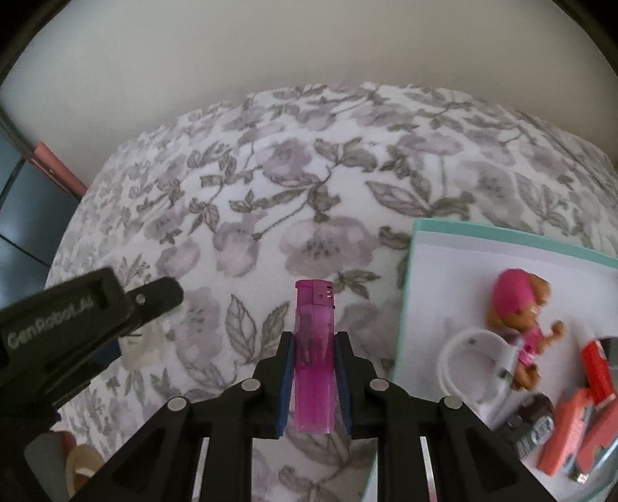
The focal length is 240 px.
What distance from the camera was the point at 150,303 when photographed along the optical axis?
96mm

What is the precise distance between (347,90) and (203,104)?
337 millimetres

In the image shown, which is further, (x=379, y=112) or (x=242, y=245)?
(x=379, y=112)

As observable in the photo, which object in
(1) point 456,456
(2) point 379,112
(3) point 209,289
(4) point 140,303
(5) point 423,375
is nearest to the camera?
(1) point 456,456

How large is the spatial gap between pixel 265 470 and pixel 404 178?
0.874ft

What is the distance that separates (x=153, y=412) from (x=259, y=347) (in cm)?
14.0

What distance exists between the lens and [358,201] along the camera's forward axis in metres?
0.204

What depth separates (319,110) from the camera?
289 millimetres

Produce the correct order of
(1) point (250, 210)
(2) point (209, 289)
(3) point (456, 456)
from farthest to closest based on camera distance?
(1) point (250, 210) → (2) point (209, 289) → (3) point (456, 456)

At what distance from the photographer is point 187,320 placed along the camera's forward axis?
196mm

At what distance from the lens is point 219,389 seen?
160 millimetres

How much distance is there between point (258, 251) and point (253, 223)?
0.108ft

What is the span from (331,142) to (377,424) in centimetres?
25.8

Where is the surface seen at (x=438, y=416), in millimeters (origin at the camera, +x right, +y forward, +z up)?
(43, 57, -52)

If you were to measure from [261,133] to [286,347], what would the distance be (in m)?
0.287

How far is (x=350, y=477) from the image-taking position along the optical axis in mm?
108

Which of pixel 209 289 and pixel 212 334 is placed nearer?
pixel 212 334

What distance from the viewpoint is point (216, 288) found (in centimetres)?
20.3

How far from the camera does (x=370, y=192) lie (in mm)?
205

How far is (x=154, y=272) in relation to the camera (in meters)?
0.236

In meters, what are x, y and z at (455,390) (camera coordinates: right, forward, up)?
(0.073, 0.090, -0.067)

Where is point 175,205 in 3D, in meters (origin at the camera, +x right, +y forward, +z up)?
(-0.173, 0.279, 0.062)

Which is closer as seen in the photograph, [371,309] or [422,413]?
[422,413]
